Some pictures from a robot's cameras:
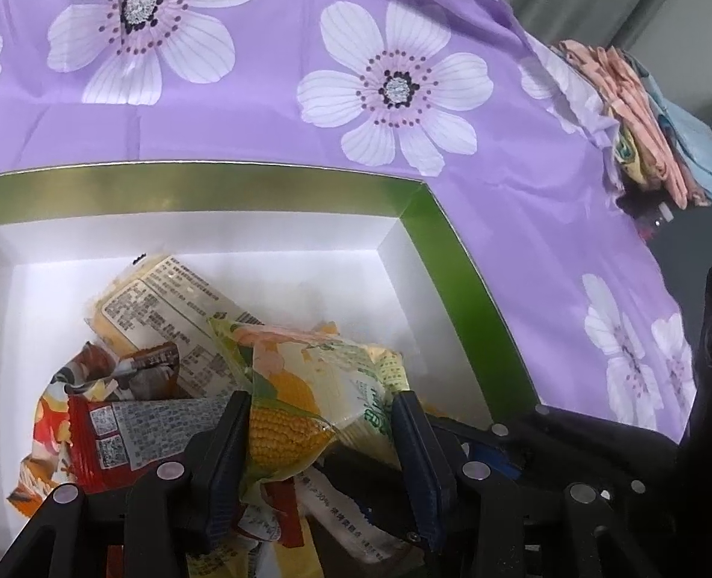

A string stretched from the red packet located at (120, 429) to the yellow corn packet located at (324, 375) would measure 3.0 in.
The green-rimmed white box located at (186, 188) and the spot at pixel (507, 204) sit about 14.1 in from each other.
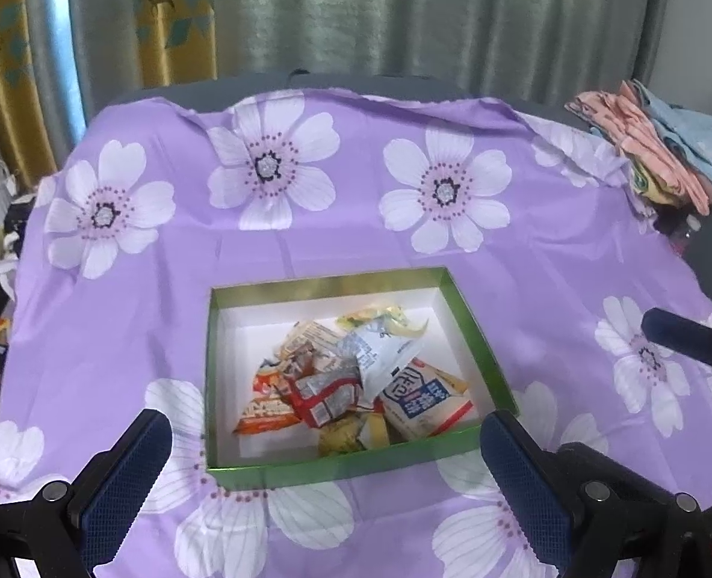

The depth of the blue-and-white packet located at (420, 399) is 12.8 in.
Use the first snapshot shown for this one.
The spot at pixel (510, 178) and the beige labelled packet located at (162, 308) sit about 17.0 in from each other.
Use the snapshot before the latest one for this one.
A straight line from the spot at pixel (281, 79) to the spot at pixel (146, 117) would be 5.7 in long.
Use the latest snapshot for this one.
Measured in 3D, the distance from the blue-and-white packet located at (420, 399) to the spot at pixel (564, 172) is 20.3 in.
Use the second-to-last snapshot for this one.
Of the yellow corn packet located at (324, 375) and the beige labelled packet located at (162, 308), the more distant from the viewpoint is the beige labelled packet.
